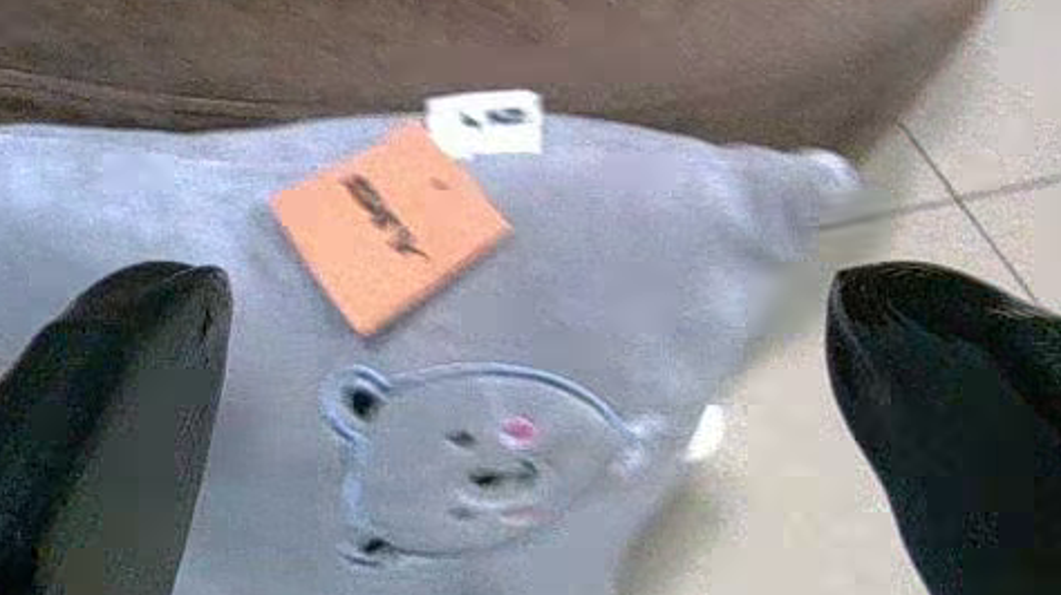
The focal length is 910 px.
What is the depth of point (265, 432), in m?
0.242
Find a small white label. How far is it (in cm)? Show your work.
Position in the image: (477, 124)
Edges: (429, 129), (542, 119)
Size in the image = √((542 - 429)² + (129 - 119)²) = 113 px
True size ≈ 3.2 cm
Depth = focal length × true size / size in the image = 910 × 3.2 / 113 = 25.8 cm
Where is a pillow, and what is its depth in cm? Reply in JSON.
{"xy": [428, 493], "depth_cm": 25.6}
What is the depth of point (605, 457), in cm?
27.1
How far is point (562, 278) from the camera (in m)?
0.243
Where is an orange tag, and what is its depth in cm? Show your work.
Position in the image: (395, 220)
Edges: (311, 273), (463, 170)
Size in the image = √((463 - 311)² + (273 - 170)²) = 184 px
True size ≈ 4.7 cm
Depth = focal length × true size / size in the image = 910 × 4.7 / 184 = 23.2 cm
